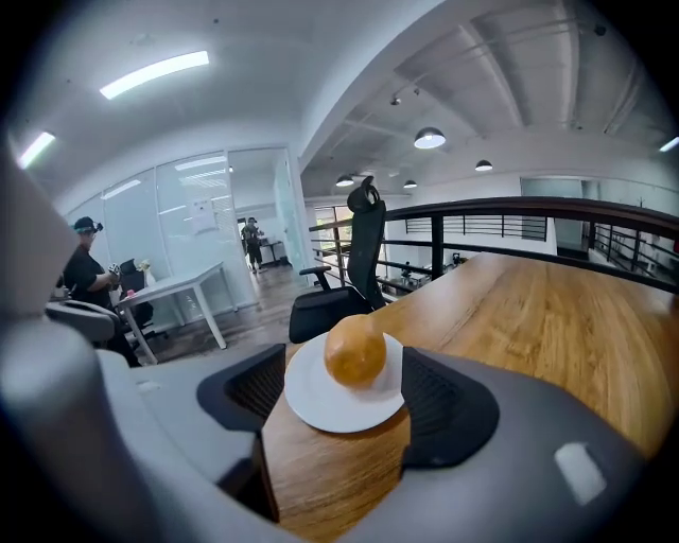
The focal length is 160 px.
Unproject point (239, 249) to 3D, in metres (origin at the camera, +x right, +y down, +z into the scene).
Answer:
(-1.465, -0.276, 2.047)

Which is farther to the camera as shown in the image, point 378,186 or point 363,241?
point 378,186

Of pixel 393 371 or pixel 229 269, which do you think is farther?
pixel 229 269

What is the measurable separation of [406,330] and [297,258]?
2.810 metres

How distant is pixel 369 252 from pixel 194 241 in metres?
2.368

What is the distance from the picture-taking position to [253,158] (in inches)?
85.67

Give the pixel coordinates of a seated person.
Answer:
[86, 279]

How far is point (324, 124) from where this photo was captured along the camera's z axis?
142.6 cm

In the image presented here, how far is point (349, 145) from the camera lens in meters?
3.945

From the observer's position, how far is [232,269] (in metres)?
2.046

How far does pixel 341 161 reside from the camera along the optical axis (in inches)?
186.88

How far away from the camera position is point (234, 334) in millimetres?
1492

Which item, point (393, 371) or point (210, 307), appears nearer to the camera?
point (393, 371)

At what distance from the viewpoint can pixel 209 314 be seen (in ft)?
3.817

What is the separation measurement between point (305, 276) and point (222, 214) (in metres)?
1.594

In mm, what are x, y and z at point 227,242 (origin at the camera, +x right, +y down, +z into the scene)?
(-1603, -376, 1950)

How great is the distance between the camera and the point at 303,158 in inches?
88.35

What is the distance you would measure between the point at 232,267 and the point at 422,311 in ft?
8.091
